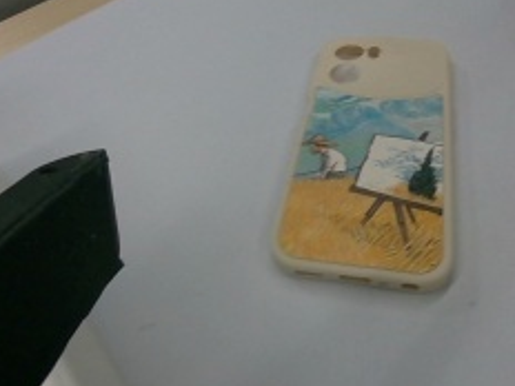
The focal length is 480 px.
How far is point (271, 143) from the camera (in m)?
0.262
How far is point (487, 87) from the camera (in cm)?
28.2
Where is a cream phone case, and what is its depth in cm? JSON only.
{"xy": [365, 216], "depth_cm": 20.8}
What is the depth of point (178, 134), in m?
0.272
